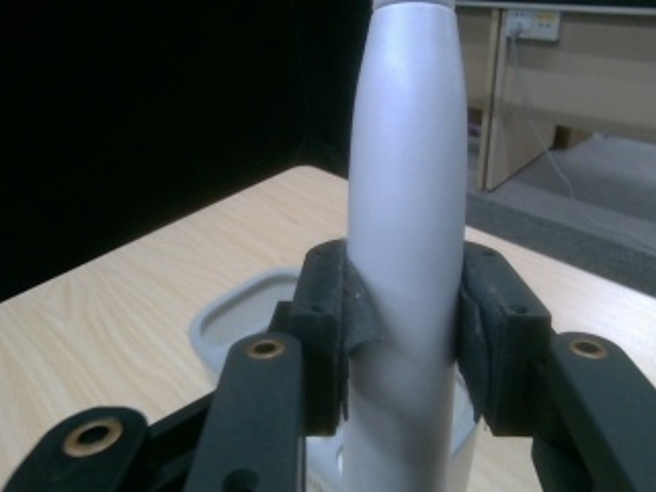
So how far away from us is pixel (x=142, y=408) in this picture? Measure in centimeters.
That's 34.1 cm.
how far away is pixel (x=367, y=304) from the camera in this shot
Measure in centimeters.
8.3 cm.
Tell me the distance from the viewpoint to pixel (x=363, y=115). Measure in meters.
Depth: 0.085 m.
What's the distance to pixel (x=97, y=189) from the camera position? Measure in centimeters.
About 77.4 cm from the camera.
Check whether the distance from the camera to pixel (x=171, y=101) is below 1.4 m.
yes
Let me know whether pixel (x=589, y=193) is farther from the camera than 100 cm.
yes
